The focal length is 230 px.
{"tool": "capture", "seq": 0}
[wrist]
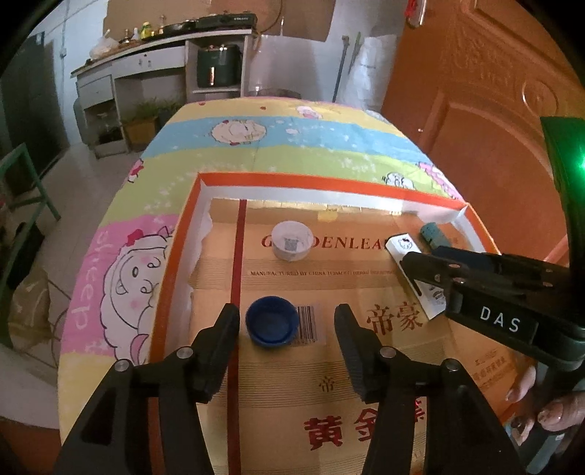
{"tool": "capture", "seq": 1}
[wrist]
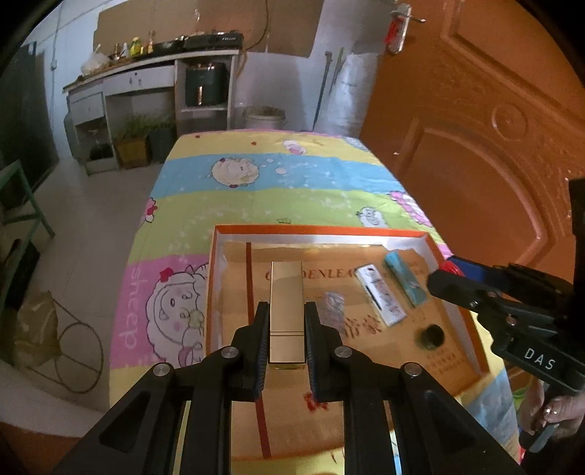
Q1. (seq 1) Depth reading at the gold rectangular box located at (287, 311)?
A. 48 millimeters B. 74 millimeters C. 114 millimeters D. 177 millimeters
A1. C

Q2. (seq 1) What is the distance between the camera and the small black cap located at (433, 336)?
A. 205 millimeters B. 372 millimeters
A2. A

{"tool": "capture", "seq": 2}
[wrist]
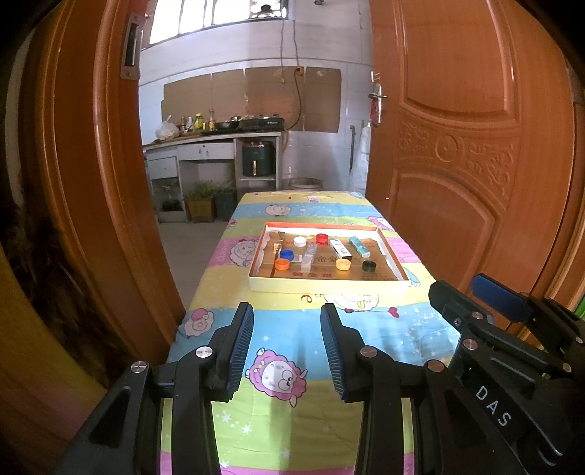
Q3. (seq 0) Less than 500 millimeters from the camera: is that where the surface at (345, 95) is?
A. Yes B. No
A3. B

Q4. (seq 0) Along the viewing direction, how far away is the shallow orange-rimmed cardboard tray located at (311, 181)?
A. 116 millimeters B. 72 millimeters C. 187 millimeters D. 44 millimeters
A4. C

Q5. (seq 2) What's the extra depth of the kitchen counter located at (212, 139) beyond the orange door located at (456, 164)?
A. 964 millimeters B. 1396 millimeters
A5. A

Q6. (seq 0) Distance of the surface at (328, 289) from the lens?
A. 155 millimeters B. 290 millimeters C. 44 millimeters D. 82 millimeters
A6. A

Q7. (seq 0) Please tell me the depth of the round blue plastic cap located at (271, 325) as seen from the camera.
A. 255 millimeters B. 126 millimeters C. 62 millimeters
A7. B

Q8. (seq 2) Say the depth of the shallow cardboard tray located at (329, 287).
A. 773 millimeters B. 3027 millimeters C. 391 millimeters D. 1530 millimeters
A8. C

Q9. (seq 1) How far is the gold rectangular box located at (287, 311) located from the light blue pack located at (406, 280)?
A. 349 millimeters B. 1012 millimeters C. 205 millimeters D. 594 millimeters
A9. C

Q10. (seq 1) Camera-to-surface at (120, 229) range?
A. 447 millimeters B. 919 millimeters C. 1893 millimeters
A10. B

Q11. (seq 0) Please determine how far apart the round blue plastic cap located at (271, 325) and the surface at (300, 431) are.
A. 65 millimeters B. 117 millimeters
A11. A

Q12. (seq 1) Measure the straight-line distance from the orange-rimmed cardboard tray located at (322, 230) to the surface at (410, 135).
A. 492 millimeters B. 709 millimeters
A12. A

